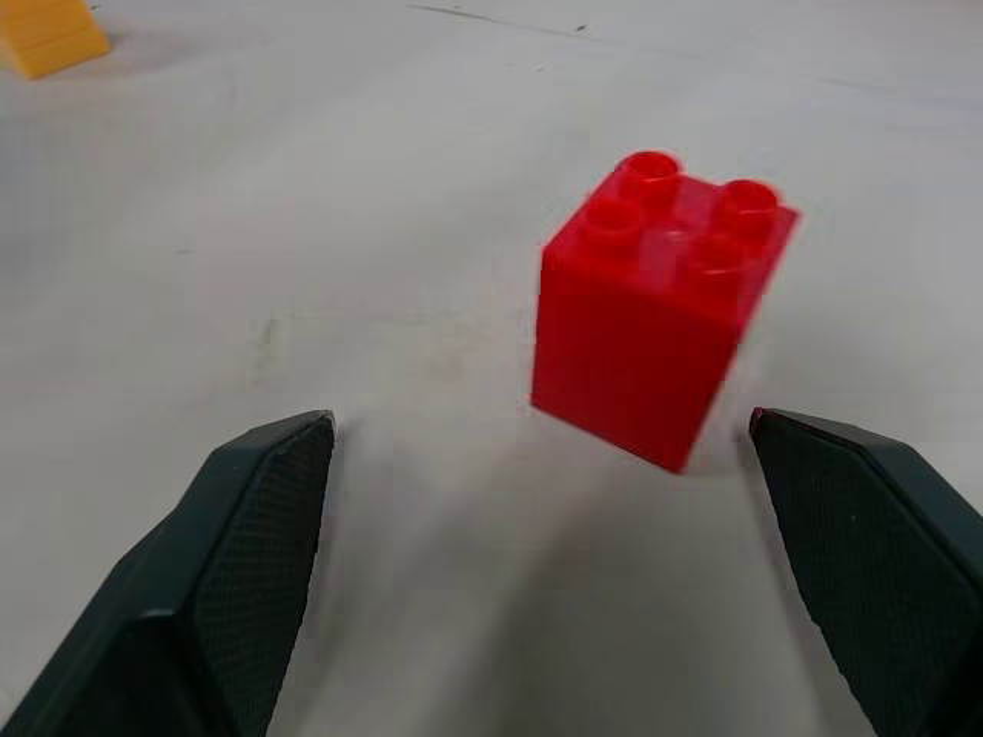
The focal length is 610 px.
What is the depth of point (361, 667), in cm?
8.4
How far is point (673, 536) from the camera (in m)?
0.097
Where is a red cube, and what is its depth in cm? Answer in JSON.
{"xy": [661, 323], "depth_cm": 8.6}
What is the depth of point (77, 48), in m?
0.214
